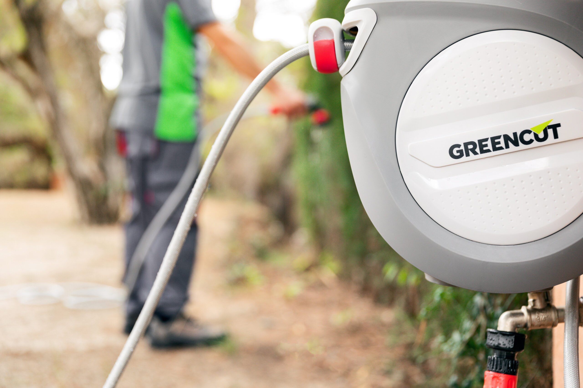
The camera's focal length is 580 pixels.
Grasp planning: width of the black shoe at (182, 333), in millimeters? ~132 mm
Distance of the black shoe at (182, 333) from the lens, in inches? ~94.3 in
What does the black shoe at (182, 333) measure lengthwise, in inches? ~12.8 in
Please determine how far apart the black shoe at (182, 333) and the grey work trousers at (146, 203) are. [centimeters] ~56.3 cm
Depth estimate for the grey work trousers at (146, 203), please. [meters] ~2.434 m
